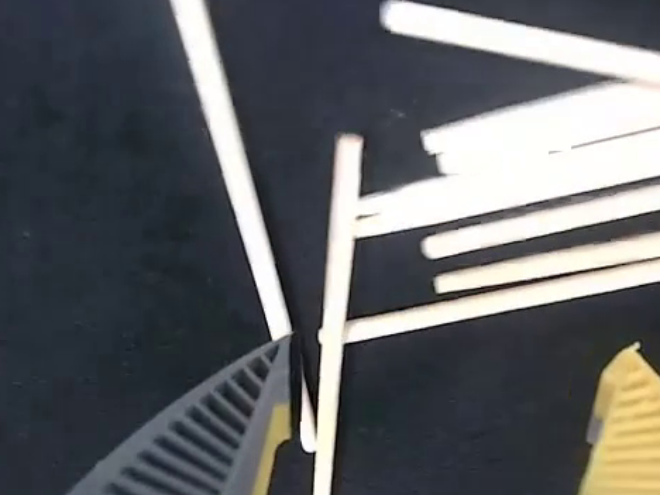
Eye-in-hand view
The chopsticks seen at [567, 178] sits 5.8 in from the camera.
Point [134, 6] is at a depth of 5.2 in.
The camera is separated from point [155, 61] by 5.5 in.
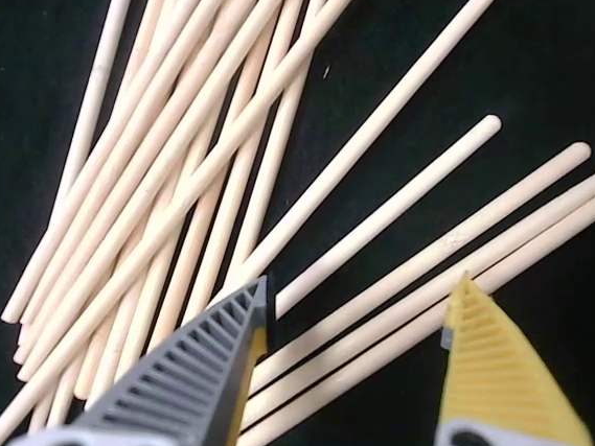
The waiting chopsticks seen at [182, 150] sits 6.0 in from the camera.
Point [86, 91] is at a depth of 6.5 in.
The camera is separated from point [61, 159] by 6.4 in.
